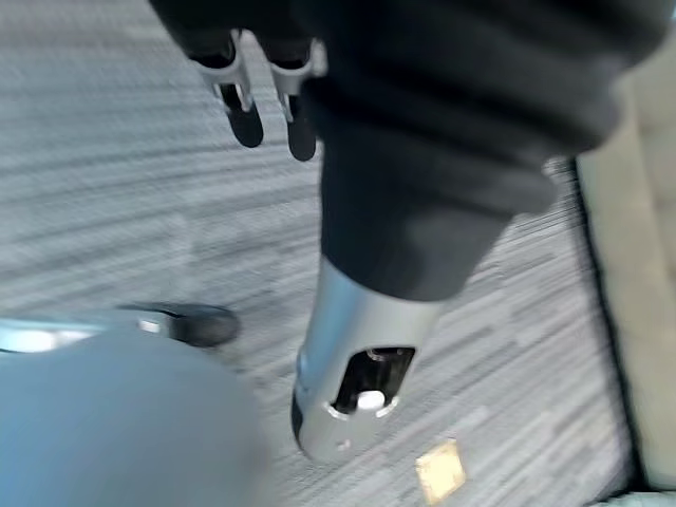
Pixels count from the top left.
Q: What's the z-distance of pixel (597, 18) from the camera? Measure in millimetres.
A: 83 mm
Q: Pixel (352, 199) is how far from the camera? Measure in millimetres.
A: 118 mm
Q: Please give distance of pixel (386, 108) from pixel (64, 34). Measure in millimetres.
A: 599 mm
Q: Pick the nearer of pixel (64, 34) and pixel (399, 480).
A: pixel (64, 34)
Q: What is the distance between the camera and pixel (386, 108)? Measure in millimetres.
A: 100 mm
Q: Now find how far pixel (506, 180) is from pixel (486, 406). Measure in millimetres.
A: 907 mm
